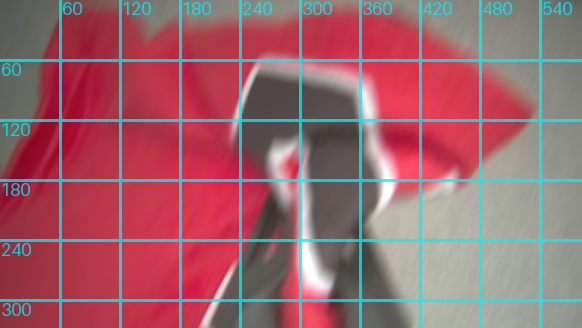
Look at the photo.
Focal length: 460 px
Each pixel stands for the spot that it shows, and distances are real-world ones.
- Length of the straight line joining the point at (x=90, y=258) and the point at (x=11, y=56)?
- 0.173 metres
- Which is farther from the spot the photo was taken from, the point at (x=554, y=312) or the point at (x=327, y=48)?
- the point at (x=554, y=312)
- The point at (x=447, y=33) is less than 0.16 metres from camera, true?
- no
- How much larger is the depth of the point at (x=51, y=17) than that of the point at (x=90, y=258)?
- 0.128 metres
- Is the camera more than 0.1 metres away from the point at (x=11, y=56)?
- yes
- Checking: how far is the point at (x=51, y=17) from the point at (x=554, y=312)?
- 0.330 metres
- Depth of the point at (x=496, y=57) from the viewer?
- 0.314 metres
